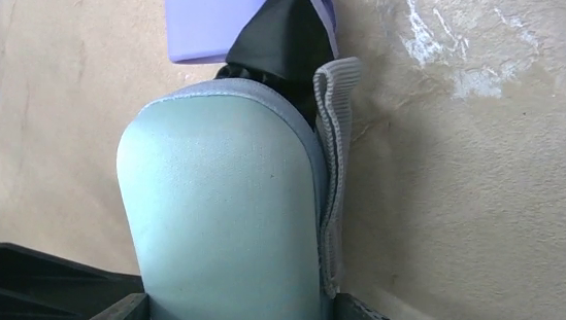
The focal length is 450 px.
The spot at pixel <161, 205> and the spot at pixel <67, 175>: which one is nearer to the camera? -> spot at pixel <161, 205>
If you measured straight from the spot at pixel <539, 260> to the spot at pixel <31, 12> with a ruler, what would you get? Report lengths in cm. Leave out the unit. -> 30
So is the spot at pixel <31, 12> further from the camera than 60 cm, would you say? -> No.
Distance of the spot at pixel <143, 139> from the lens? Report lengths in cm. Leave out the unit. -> 12
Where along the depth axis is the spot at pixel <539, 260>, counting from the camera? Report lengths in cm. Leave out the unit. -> 13
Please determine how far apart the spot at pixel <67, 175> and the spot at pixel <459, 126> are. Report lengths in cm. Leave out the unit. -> 25
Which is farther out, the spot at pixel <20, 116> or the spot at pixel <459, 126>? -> spot at pixel <20, 116>
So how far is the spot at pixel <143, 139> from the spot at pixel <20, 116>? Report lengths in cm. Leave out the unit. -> 25
